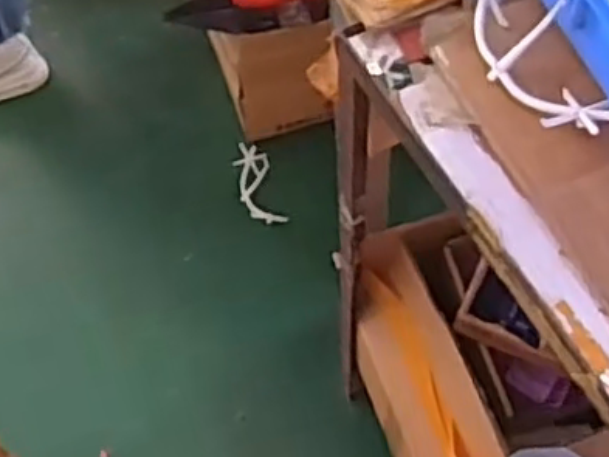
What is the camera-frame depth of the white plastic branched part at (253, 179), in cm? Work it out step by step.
Edges: (242, 142), (269, 226)
Physical size across the line of sight ≈ 13.4 cm
Size in the image = √((269 - 242)² + (226 - 142)²) = 88 px
Focal length ≈ 930 px
Depth = focal length · physical size / size in the image = 930 · 13.4 / 88 = 141.6 cm
